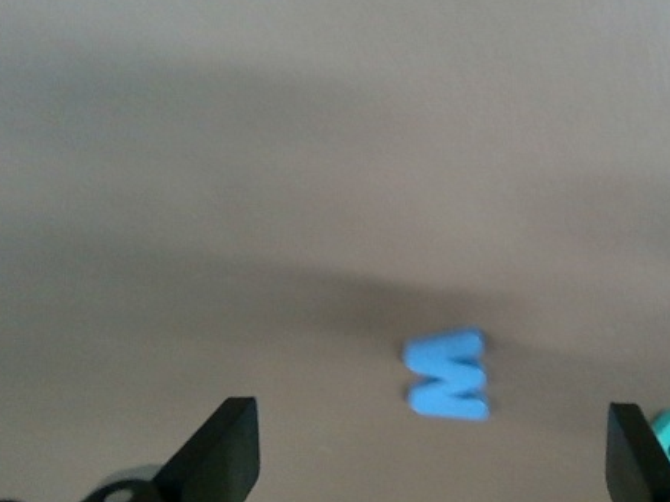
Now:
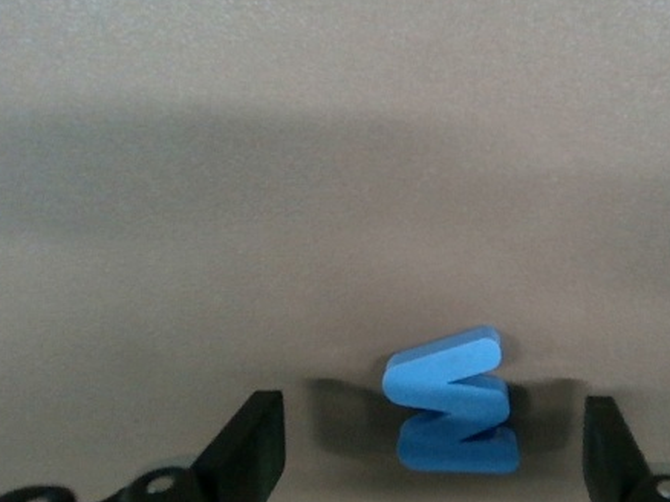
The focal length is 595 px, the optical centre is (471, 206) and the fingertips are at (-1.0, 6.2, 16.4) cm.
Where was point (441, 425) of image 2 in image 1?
[438, 386]
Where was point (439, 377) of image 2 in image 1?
[438, 356]
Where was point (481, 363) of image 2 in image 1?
[468, 349]
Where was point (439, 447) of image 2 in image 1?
[436, 400]
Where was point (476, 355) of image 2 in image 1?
[465, 345]
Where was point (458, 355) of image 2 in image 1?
[452, 343]
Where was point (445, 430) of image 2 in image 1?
[441, 389]
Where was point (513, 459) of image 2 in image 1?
[485, 411]
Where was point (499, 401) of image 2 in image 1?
[479, 375]
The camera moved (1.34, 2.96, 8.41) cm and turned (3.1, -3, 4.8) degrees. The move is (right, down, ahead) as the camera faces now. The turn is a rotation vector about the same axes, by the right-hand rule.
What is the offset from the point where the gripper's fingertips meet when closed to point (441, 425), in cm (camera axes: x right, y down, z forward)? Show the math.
Same point in image 1: (438, 386)
Lens distortion: small
With the camera's turn undone = (438, 386) rotated by (-3.1, 3, -4.8) degrees = (486, 422)
Shift in x = 486 - 441 = 45 px
Pixels from centre = 486 - 471 = 15 px
Depth = (focal length · move right - pixels from centre · move ahead) / shift = (595 · 1.34 - 15 · 8.41) / 45 = (797.3 - 126.15) / 45 = 671.15 / 45 = 14.9 cm
Right of the camera = (x - centre x) · depth / focal length = (441 - 471) · 14.9 / 595 = -0.8 cm
Down from the camera = (y - centre y) · depth / focal length = (425 - 206) · 14.9 / 595 = 5.5 cm
Offset = (right, down, depth) - fingertips = (-0.8, 5.5, 14.9) - (-1.0, 6.2, 16.4) = (0.2, -0.7, -1.5) cm
Is that point where the fingertips would close? yes
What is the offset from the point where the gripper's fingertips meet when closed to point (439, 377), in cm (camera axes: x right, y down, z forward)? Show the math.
Same point in image 1: (438, 356)
Lens distortion: small
With the camera's turn undone = (438, 356) rotated by (-3.1, 3, -4.8) degrees = (483, 392)
Shift in x = 483 - 439 = 44 px
Pixels from centre = 483 - 471 = 12 px
Depth = (focal length · move right - pixels from centre · move ahead) / shift = (595 · 1.34 - 12 · 8.41) / 44 = (797.3 - 100.92) / 44 = 696.38 / 44 = 15.8 cm
Right of the camera = (x - centre x) · depth / focal length = (439 - 471) · 15.8 / 595 = -0.8 cm
Down from the camera = (y - centre y) · depth / focal length = (377 - 206) · 15.8 / 595 = 4.5 cm
Offset = (right, down, depth) - fingertips = (-0.8, 4.5, 15.8) - (-1.0, 6.2, 16.4) = (0.2, -1.7, -0.6) cm
Is that point where the fingertips would close? maybe
